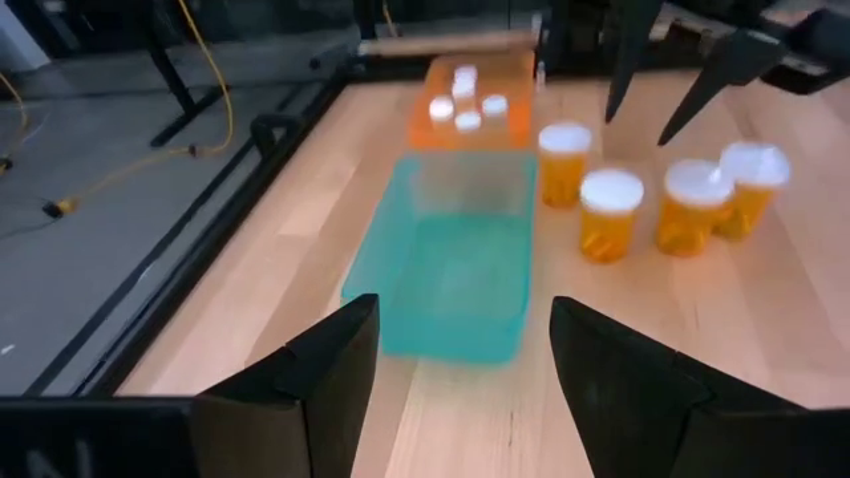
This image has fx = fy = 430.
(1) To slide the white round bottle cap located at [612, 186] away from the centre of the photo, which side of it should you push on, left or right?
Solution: left
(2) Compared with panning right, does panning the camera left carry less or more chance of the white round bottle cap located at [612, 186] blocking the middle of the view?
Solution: less
